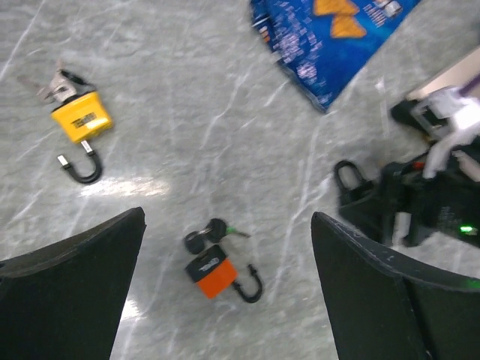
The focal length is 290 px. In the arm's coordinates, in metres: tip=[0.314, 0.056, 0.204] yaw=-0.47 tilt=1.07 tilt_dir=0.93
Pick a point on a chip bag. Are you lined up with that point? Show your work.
Chip bag: pixel (322, 40)
Where the gripper would land, going straight down: (185, 224)
Offset right in the picture ≈ 0.161 m
Offset up in the picture ≈ 0.234 m
Picture right, in the arm's axes = (cos(yaw), sin(yaw)) = (cos(-0.47), sin(-0.47)) = (0.892, -0.453)
Picture up, in the arm's axes = (-sin(yaw), cos(yaw)) = (0.453, 0.892)
Move = offset right × picture right + offset up × picture up = 0.161 × (0.892, -0.453) + 0.234 × (0.453, 0.892) = (0.250, 0.136) m
Target = tip + move = (0.314, 0.056) + (0.250, 0.136) = (0.564, 0.192) m
Distance to move = √(0.250² + 0.136²) = 0.285 m
Lined up (within 0.02 m)? 0.285 ≥ 0.02, so no
